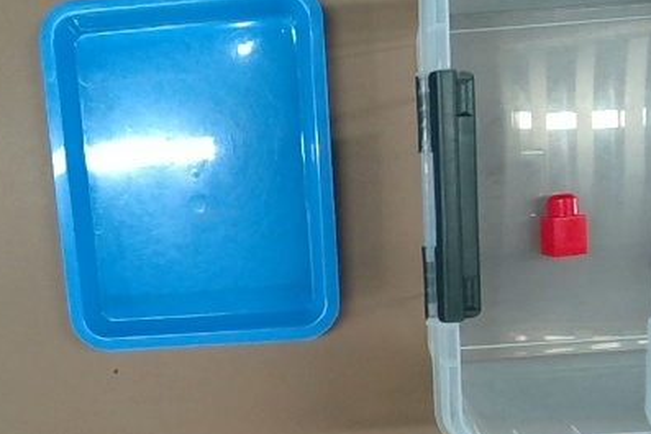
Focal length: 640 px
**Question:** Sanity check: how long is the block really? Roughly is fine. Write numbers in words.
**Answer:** sixty millimetres

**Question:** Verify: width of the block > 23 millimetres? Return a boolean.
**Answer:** true

